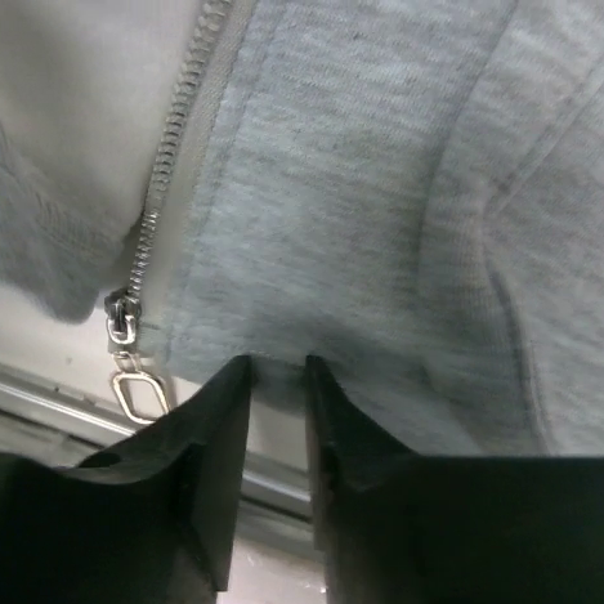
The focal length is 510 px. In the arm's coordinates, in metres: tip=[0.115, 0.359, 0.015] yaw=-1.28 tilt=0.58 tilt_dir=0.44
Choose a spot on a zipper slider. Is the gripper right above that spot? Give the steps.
Zipper slider: at (121, 320)
Spot straight below the gripper: (276, 370)
Error right in the image ≈ -0.039 m
Error up in the image ≈ 0.020 m
Image right, in the arm's axes = (cos(yaw), sin(yaw)) = (cos(-1.28), sin(-1.28)) = (0.287, -0.958)
Image up, in the arm's axes = (-sin(yaw), cos(yaw)) = (0.958, 0.287)
Move = error right × image right + error up × image up = -0.039 × (0.287, -0.958) + 0.020 × (0.958, 0.287) = (0.008, 0.043) m
New position = tip + move = (0.115, 0.359) + (0.008, 0.043) = (0.123, 0.402) m
Distance to move = √(0.008² + 0.043²) = 0.044 m
Lined up (within 0.02 m)? 0.044 ≥ 0.02, so no
